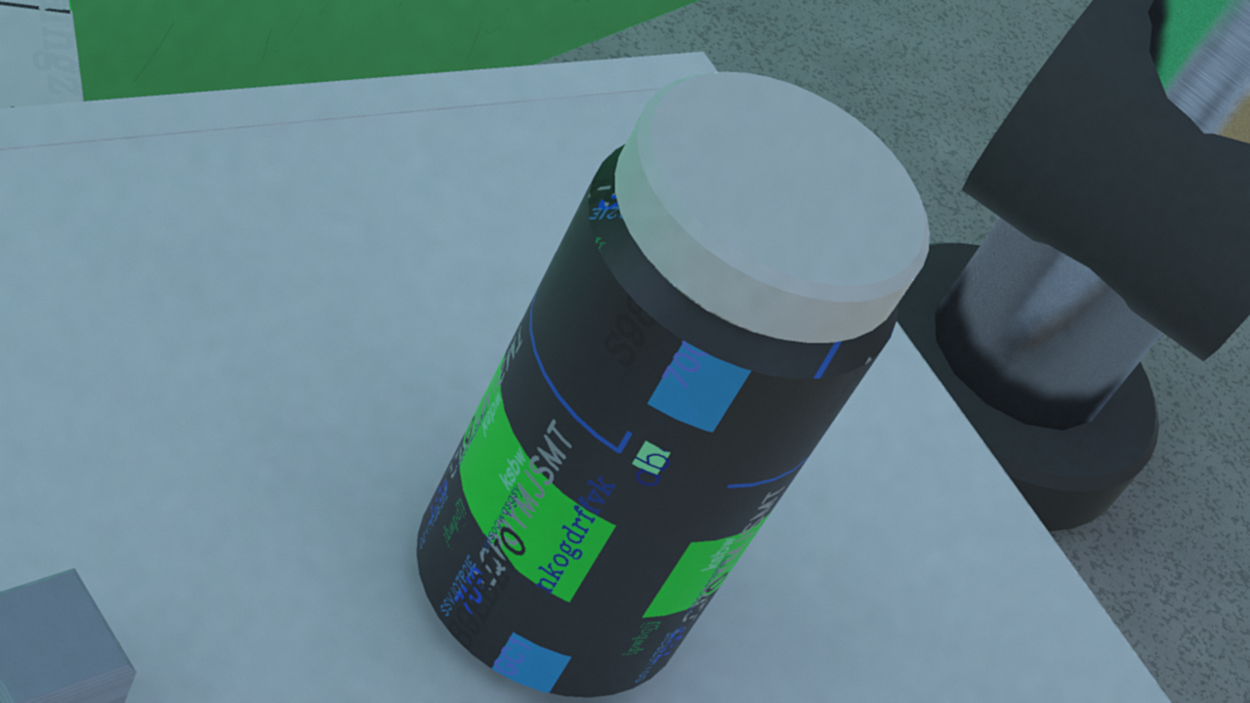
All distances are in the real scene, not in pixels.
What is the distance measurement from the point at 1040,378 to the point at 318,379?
0.427 metres

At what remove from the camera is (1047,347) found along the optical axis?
2.747ft

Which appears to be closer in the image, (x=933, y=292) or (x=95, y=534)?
(x=95, y=534)

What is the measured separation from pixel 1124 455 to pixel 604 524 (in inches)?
20.05

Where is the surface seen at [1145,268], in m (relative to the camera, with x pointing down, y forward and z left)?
(-0.031, 0.786, -0.193)

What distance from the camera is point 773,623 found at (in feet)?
1.621

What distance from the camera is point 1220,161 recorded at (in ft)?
2.508

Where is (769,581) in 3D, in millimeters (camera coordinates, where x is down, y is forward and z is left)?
(54, 502, -34)

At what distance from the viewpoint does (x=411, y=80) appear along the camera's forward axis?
576 millimetres

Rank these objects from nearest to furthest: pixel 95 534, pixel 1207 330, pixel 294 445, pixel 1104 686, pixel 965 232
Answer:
pixel 95 534
pixel 294 445
pixel 1104 686
pixel 1207 330
pixel 965 232

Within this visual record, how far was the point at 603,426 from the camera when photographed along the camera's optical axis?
1.301ft

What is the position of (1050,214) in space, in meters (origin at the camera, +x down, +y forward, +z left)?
(-0.051, 0.796, -0.159)

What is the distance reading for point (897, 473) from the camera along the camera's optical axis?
0.545 meters

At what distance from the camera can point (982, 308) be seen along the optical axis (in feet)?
2.795

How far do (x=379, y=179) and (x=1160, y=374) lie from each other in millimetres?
538

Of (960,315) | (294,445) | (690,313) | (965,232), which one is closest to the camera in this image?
(690,313)

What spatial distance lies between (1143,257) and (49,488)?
1.526 ft

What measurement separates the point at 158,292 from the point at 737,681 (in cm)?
16.0

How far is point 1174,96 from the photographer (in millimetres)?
767

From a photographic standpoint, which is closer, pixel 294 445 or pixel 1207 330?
pixel 294 445

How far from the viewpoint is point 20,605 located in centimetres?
39.2

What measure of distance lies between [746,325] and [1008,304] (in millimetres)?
483

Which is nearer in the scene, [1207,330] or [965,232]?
[1207,330]
